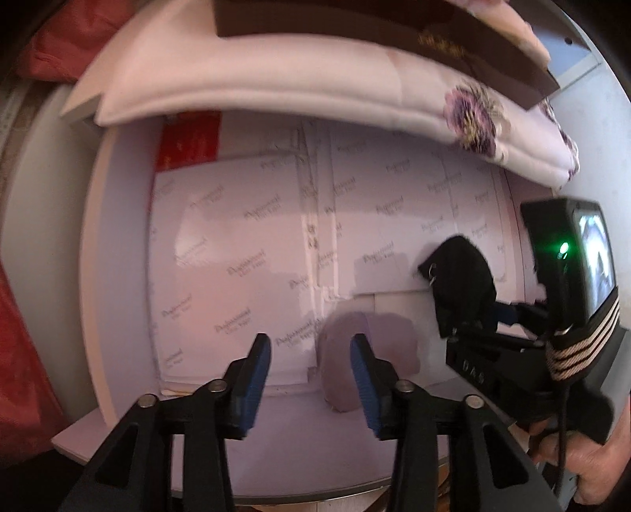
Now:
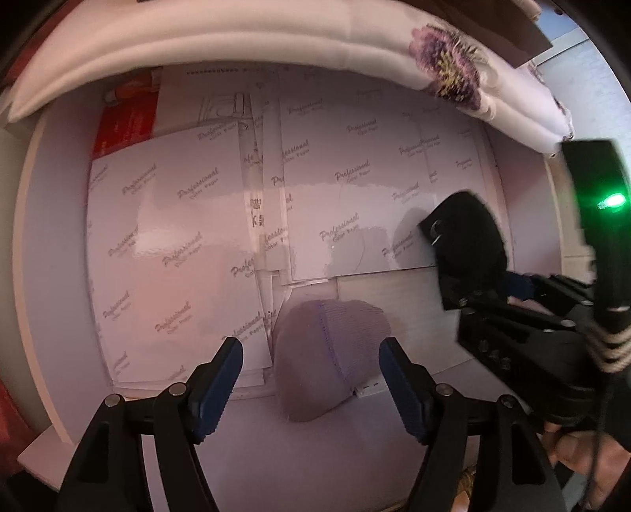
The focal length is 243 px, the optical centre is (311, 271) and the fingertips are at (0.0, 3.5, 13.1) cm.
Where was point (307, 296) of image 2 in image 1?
[350, 308]
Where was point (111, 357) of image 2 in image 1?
[164, 353]
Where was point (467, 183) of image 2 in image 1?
[484, 215]
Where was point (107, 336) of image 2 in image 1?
[163, 333]
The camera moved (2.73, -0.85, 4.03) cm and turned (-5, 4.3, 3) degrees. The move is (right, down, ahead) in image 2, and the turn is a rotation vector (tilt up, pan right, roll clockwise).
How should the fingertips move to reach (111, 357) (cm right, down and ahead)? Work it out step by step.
In image 1: (164, 353)
Lens distortion: too large to triangulate
Depth by eye ≈ 14.6 cm
Right of the camera ≈ -17.2 cm
Down from the camera ≈ 7.4 cm
Offset = (right, down, depth) - fingertips = (-17.2, 7.4, 14.6) - (0.0, 3.5, 13.1) = (-17.2, 3.9, 1.5) cm
Is that point where the fingertips would close? no
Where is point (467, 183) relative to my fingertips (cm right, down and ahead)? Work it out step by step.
In image 1: (484, 215)
Lens distortion: too large to triangulate
Depth by eye ≈ 20.5 cm
Right of the camera ≈ 16.4 cm
Down from the camera ≈ -9.3 cm
Offset = (right, down, depth) - fingertips = (16.4, -9.3, 20.5) - (0.0, 3.5, 13.1) = (16.4, -12.8, 7.4) cm
Is that point where the fingertips would close? no
